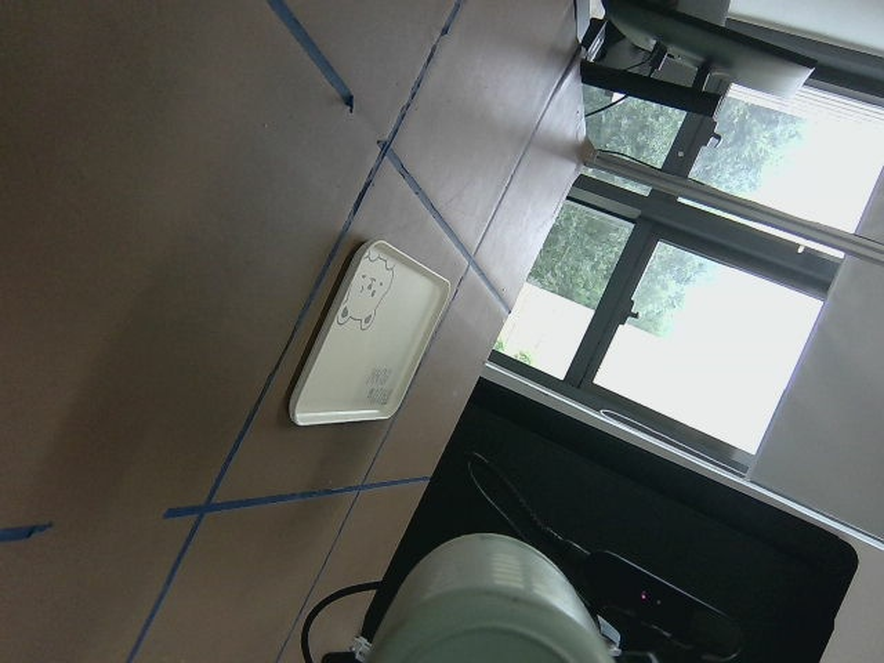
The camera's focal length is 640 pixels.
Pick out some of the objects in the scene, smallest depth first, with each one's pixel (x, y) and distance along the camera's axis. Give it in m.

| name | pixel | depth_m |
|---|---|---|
| white tray | [368, 350] | 0.803 |
| black monitor | [752, 62] | 0.946 |

